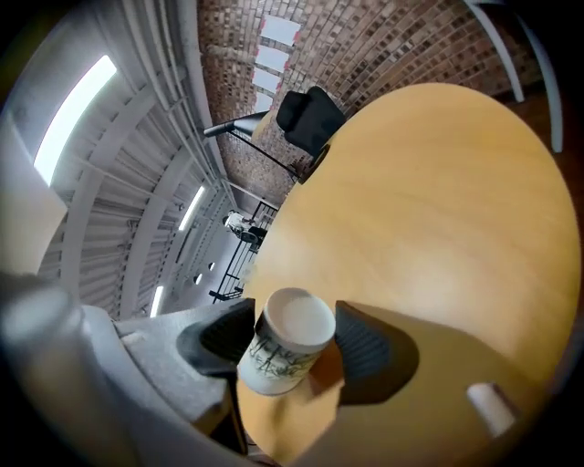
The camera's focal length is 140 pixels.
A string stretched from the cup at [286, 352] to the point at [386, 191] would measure 0.191 m.
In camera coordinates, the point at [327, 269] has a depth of 0.193 m.
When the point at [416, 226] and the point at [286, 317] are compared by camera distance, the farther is the point at [416, 226].
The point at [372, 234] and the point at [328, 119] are 1.108 m apart.
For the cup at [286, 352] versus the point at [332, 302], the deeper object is the point at [332, 302].
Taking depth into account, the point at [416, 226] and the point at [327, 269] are 0.126 m apart.
